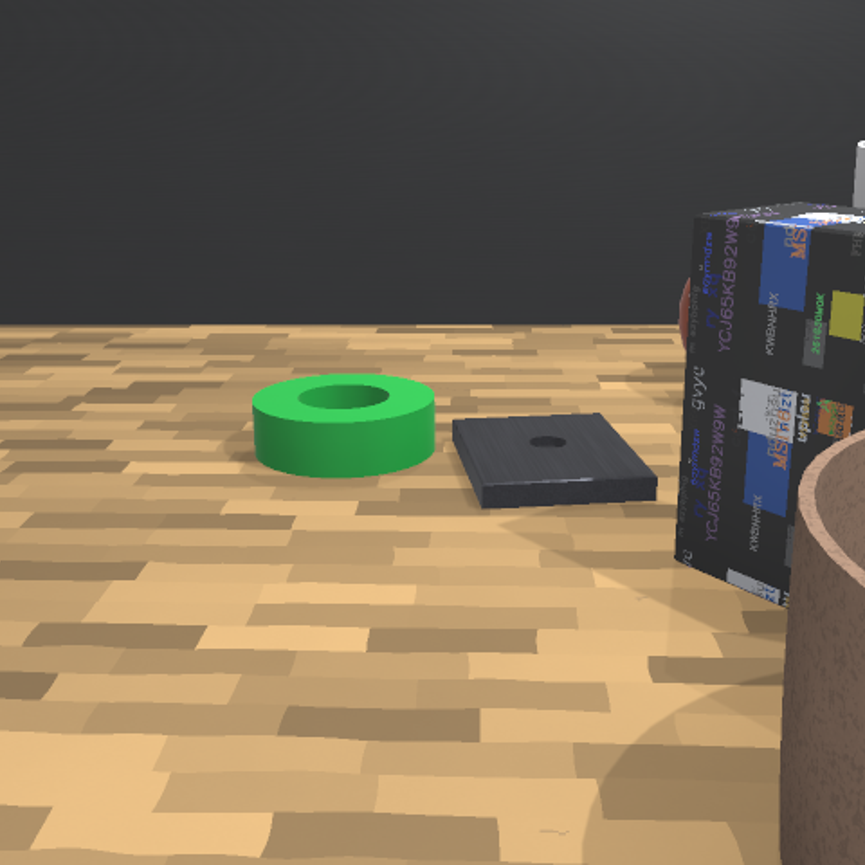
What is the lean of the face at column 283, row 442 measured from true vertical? 0 degrees
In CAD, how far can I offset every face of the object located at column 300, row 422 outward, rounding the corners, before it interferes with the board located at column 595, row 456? 0.3 inches
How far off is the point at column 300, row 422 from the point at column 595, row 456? 3.8 inches
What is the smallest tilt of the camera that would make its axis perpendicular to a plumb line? 17 degrees
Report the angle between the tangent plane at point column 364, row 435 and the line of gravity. 0 degrees
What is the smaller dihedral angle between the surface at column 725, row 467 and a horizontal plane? 90 degrees
